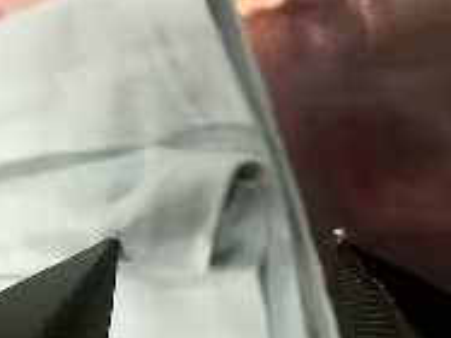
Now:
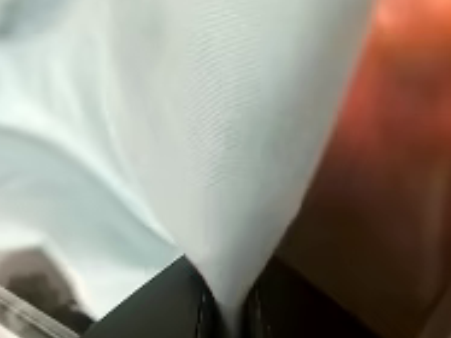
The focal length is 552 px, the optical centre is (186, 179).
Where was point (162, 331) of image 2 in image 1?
on the gripper
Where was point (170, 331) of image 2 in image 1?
on the gripper
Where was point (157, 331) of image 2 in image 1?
on the gripper
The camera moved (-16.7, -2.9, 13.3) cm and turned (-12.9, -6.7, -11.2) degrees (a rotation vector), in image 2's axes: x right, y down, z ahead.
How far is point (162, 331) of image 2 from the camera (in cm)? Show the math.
In image 1: it moves with the camera, so can't triangulate
Estimated depth ≈ 11.1 cm
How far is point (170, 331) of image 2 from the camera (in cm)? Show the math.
In image 1: it moves with the camera, so can't triangulate
Estimated depth ≈ 11.2 cm
